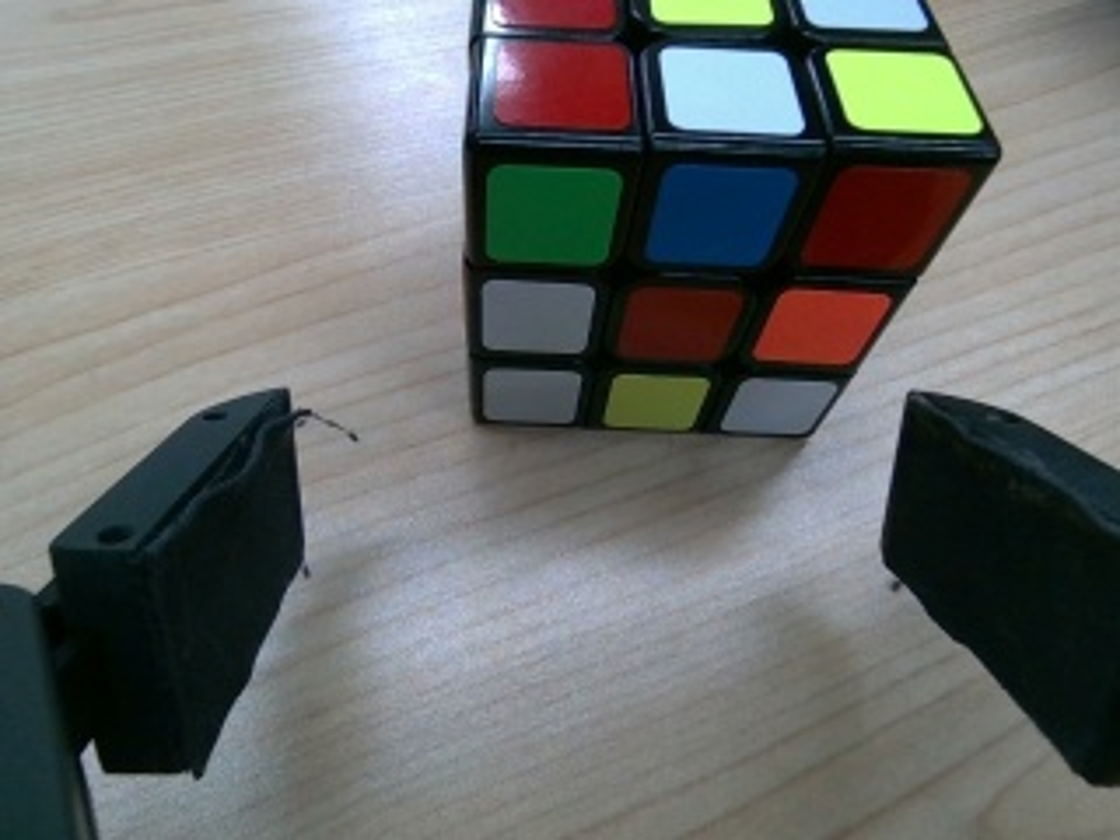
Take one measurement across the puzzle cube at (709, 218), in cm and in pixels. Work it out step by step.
Real span ≈ 5.0 cm
Endpoints: (467, 218), (957, 218)
Span in the image = 957 - 467 = 490 px
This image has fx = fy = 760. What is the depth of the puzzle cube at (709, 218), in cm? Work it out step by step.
Depth = focal length × real span / span in the image = 760 × 5.0 / 490 = 7.8 cm
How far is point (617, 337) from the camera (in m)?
0.09
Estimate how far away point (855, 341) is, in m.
0.09
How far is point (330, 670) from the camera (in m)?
0.10
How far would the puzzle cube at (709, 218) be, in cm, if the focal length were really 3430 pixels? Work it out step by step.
Depth = focal length × real span / span in the image = 3430 × 5.0 / 490 = 35.0 cm
